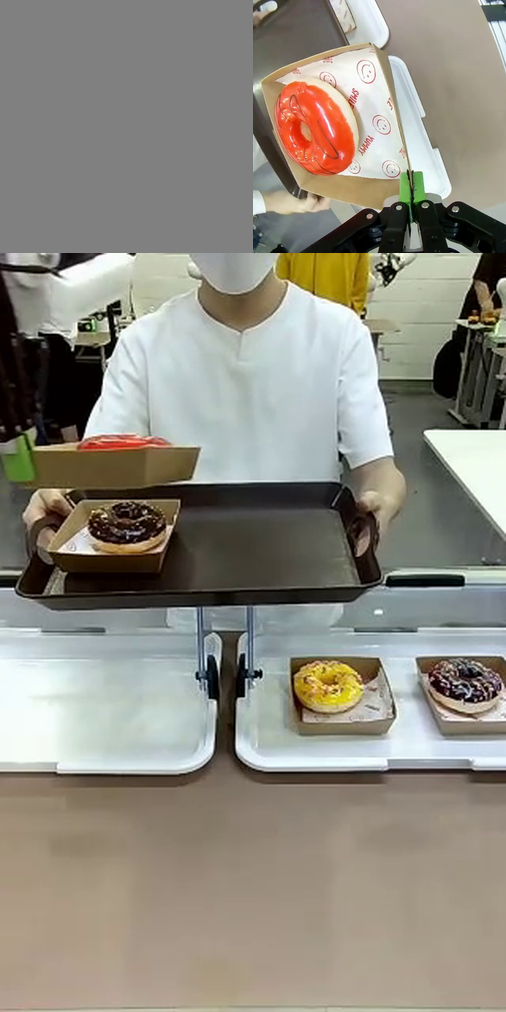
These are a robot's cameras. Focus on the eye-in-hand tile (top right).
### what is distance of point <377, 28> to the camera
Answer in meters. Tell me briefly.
The distance between the lens and point <377, 28> is 0.424 m.

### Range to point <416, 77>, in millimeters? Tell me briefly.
From where the picture was taken, point <416, 77> is about 481 mm away.

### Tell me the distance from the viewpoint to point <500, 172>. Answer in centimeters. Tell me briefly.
Point <500, 172> appears at a camera distance of 53.5 cm.

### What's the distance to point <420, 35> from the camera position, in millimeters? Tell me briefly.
In this image, the depth of point <420, 35> is roughly 448 mm.

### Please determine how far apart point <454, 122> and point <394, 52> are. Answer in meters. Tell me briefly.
The actual distance between point <454, 122> and point <394, 52> is close to 0.252 m.

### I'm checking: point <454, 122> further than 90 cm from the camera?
no

